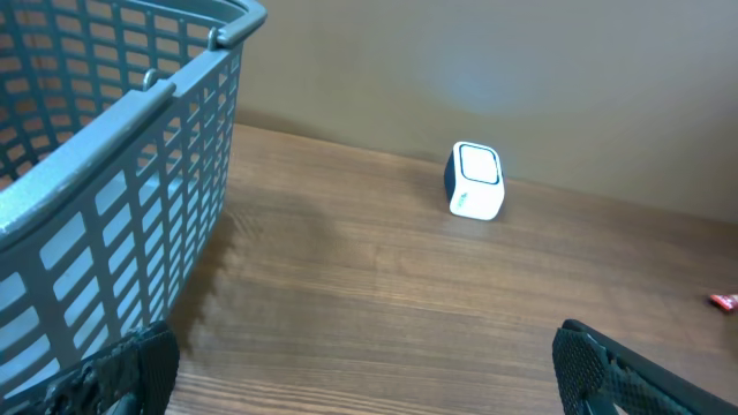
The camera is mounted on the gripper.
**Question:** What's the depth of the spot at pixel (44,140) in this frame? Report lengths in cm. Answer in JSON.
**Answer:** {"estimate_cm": 46.9}

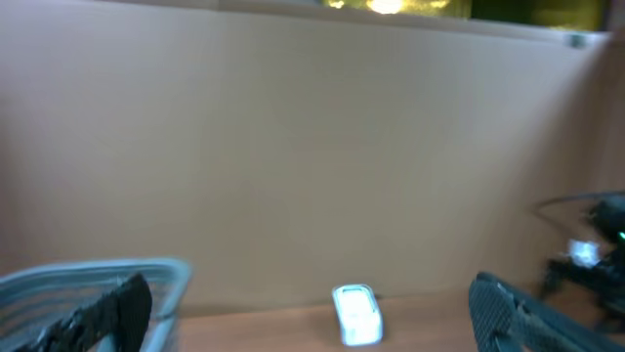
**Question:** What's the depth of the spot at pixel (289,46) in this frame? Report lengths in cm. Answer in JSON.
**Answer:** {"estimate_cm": 74.0}

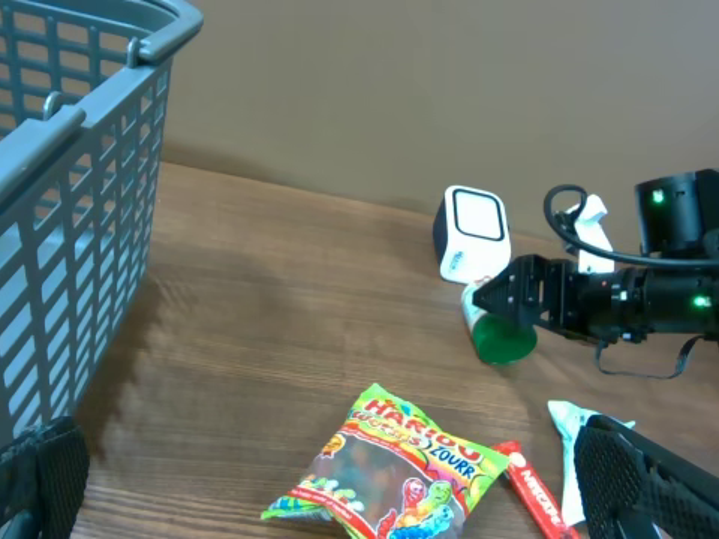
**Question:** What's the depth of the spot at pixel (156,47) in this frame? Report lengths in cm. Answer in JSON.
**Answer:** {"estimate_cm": 28.1}

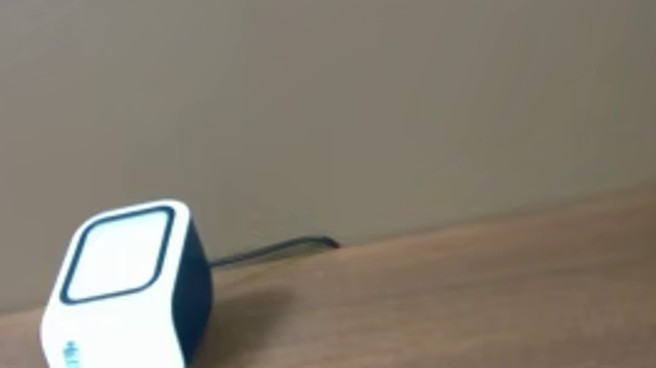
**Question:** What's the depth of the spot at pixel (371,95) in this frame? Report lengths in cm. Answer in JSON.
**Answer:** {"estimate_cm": 60.6}

